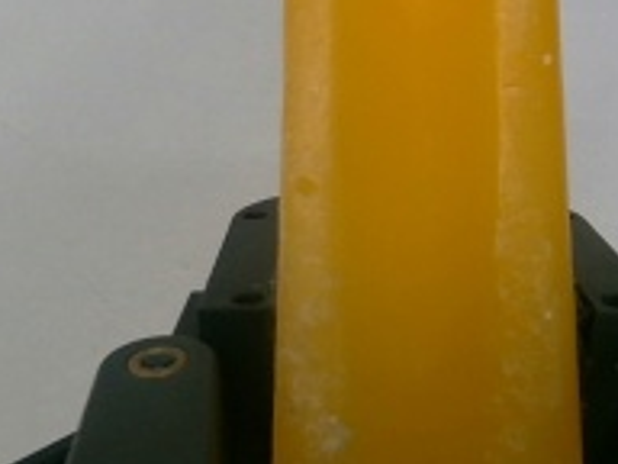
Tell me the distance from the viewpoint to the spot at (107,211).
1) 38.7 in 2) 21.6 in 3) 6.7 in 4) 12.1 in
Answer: 3) 6.7 in
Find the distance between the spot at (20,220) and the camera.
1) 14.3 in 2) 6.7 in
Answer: 2) 6.7 in
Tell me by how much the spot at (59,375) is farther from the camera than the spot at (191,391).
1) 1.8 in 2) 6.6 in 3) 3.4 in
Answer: 3) 3.4 in
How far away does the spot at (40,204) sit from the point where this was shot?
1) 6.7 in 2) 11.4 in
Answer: 1) 6.7 in
